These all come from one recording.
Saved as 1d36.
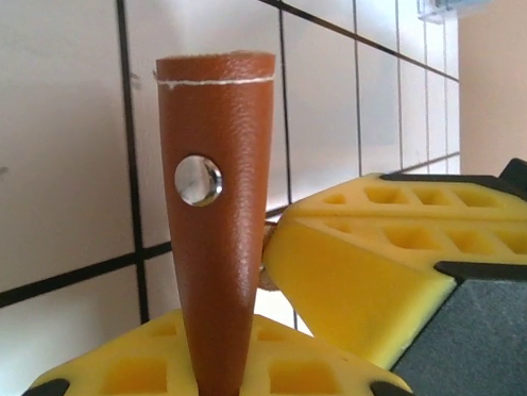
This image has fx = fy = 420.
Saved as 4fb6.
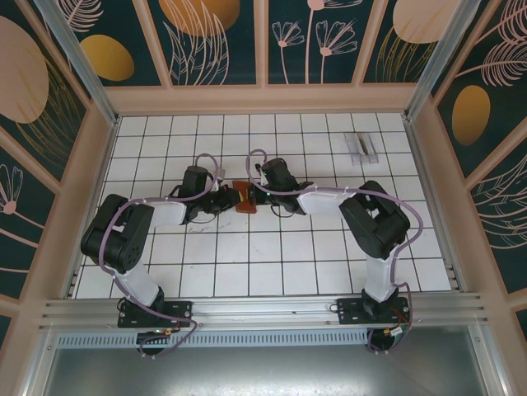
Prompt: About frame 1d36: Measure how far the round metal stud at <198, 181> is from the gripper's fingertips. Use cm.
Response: Approx. 5.5 cm.

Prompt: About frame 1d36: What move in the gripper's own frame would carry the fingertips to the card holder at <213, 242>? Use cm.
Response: Left 0.1 cm; up 4.2 cm; back 2.5 cm.

